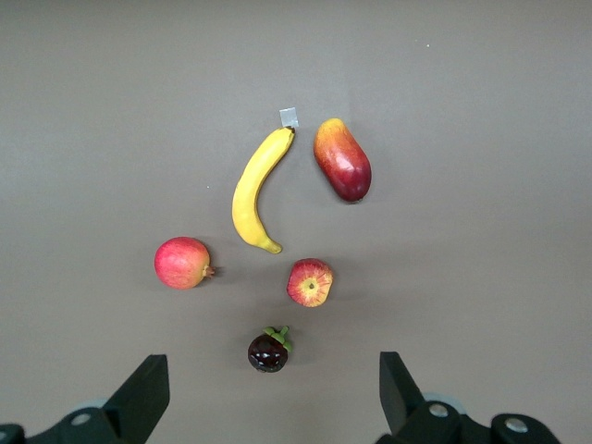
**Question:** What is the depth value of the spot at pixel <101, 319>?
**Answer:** 58.5 centimetres.

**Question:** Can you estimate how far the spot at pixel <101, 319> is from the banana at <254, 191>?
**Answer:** 33.8 centimetres.

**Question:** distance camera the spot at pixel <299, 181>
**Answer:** 54.8 centimetres.

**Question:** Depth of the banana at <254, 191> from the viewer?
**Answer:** 51.9 centimetres.

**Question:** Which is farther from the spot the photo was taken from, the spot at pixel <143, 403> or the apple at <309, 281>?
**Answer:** The apple at <309, 281>.

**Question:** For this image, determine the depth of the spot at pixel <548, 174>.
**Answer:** 53.5 centimetres.

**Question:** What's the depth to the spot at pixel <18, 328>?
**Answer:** 59.1 centimetres.

